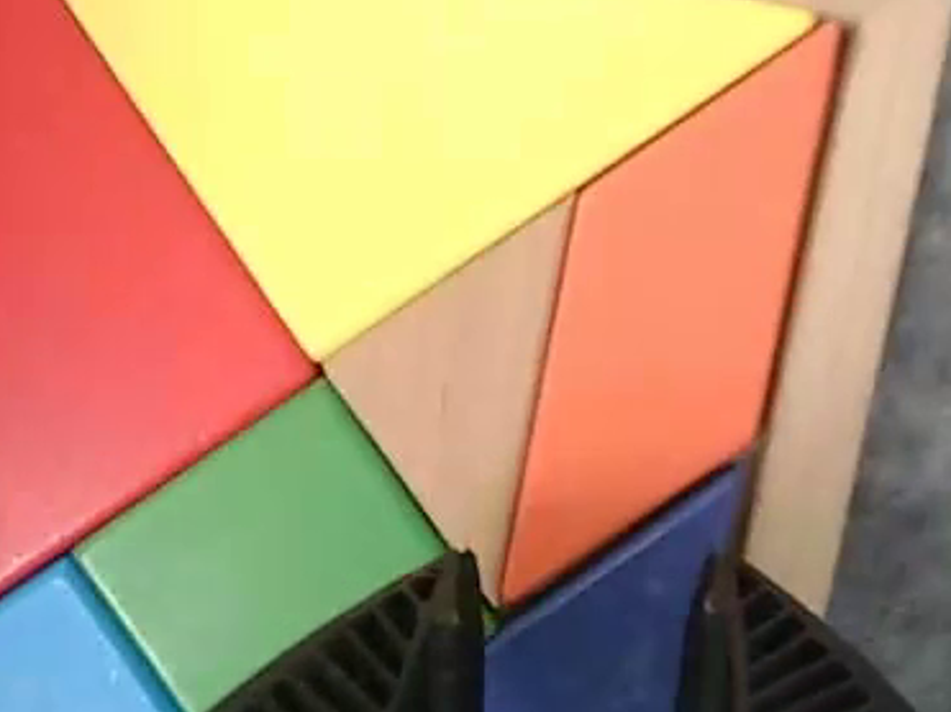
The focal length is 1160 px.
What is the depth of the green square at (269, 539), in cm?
13.3
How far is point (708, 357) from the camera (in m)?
0.133
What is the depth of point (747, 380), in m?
0.133
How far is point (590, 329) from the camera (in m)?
0.132
